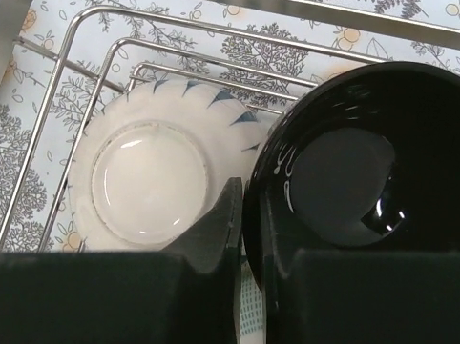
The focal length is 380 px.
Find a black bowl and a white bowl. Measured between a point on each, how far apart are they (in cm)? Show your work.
Black bowl: pixel (393, 157), depth: about 18.3 cm
White bowl: pixel (157, 155), depth: about 16.4 cm
Difference across the image: about 11.0 cm
Depth difference = 18.3 - 16.4 = 1.9 cm
Total distance = sqrt(difference across the image^2 + depth difference^2) = sqrt(11.0^2 + 1.9^2) = 11.2 cm
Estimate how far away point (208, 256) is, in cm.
7.4
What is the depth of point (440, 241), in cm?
17.1
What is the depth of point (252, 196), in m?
0.124
